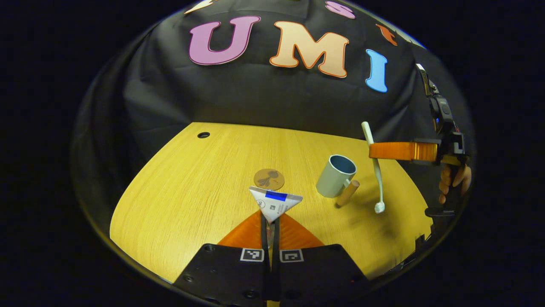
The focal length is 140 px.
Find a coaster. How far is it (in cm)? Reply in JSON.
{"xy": [269, 179], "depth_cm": 35.6}
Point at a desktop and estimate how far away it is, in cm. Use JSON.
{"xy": [182, 196], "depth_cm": 26.4}
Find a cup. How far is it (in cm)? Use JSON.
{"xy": [336, 175], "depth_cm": 27.4}
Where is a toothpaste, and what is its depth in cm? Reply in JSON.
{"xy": [275, 204], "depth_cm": 11.9}
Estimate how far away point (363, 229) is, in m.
0.233
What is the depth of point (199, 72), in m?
0.405
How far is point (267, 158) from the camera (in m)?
0.439
